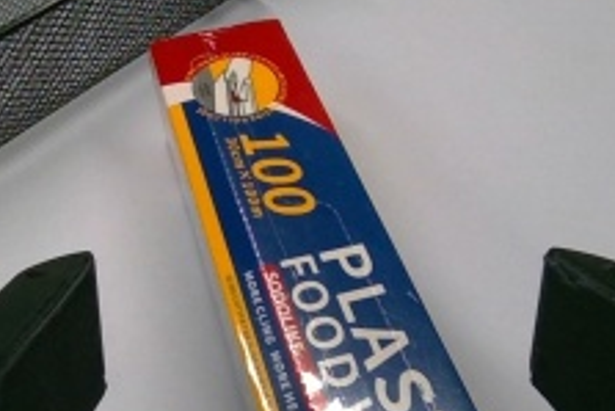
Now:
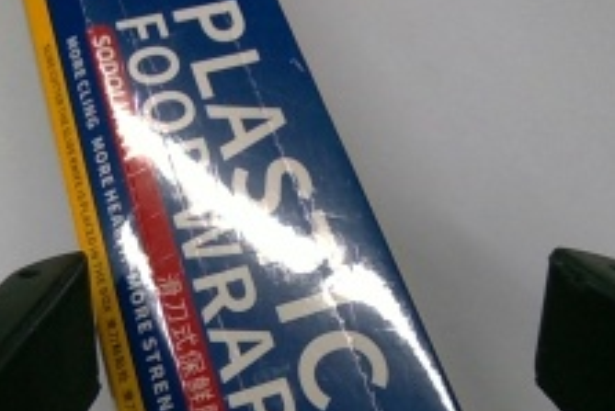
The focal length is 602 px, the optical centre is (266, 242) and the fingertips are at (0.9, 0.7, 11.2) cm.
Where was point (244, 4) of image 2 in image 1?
[369, 247]
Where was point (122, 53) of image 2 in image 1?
[287, 286]
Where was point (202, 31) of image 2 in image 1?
[342, 269]
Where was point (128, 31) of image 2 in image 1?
[289, 268]
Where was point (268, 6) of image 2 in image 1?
[387, 250]
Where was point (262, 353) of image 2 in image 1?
out of view
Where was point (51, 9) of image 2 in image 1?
[230, 249]
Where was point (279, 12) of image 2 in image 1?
[396, 254]
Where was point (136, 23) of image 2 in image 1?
[294, 262]
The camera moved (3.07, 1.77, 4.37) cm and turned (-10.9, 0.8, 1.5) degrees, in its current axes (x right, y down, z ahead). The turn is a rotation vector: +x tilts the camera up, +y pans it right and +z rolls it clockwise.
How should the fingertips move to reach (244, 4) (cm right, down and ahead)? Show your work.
In image 1: (369, 247)
Lens distortion: small
With the camera's turn undone = (369, 247) rotated by (10.9, -0.8, -1.5) degrees = (361, 129)
Parallax in y = 129 - 4 = 125 px
Pixels from centre = 129 - 242 = -113 px
Depth = (focal length * move down - pixels from centre * move ahead) / parallax = (602 * 1.77 - (-113) * 4.37) / 125 = (1065.54 - (-493.81)) / 125 = 1559.35 / 125 = 12.5 cm
Right of the camera = (x - centre x) * depth / focal length = (244 - 266) * 12.5 / 602 = -0.5 cm
Down from the camera = (y - centre y) * depth / focal length = (4 - 242) * 12.5 / 602 = -4.9 cm
From the fingertips = (right, down, depth) - fingertips = (-0.5, -4.9, 12.5) - (0.9, 0.7, 11.2) = (-1.4, -5.6, 1.3) cm
Between the fingers? no
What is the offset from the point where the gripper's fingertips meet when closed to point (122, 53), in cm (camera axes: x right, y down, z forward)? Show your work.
In image 1: (287, 286)
Lens distortion: small
With the camera's turn undone = (287, 286) rotated by (10.9, -0.8, -1.5) degrees = (278, 171)
Parallax in x = 278 - 122 = 156 px
Pixels from centre = 278 - 266 = 12 px
Depth = (focal length * move right - pixels from centre * move ahead) / parallax = (602 * 3.07 - 12 * 4.37) / 156 = (1848.14 - 52.44) / 156 = 1795.7 / 156 = 11.5 cm
Right of the camera = (x - centre x) * depth / focal length = (122 - 266) * 11.5 / 602 = -2.8 cm
Down from the camera = (y - centre y) * depth / focal length = (53 - 242) * 11.5 / 602 = -3.6 cm
From the fingertips = (right, down, depth) - fingertips = (-2.8, -3.6, 11.5) - (0.9, 0.7, 11.2) = (-3.7, -4.3, 0.3) cm
Between the fingers? no
